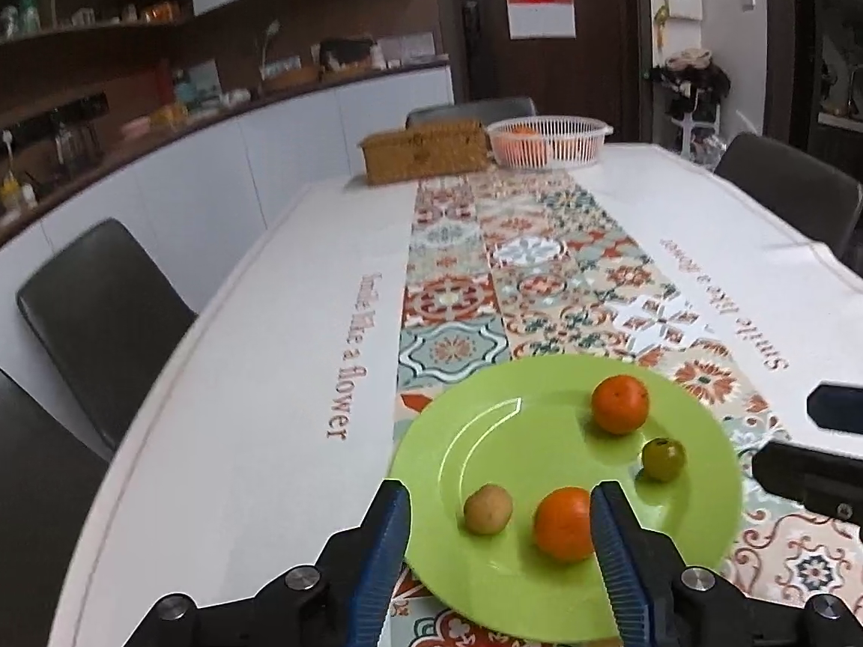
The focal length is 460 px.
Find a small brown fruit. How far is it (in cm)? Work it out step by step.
Location: (488, 508)
Opposite edges: (484, 536), (491, 484)
Span in the image = √((491 - 484)² + (536 - 484)²) = 52 px
Actual span ≈ 3.0 cm
Depth = focal length × actual span / span in the image = 460 × 3.0 / 52 = 26.5 cm
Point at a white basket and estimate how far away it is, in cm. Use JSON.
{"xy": [550, 140], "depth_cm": 80.6}
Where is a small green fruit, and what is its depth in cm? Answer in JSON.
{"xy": [663, 458], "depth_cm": 26.6}
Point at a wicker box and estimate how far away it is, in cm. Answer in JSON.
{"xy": [425, 151], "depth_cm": 84.8}
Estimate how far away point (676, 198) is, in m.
0.70
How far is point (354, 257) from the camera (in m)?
0.60
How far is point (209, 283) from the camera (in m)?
1.24
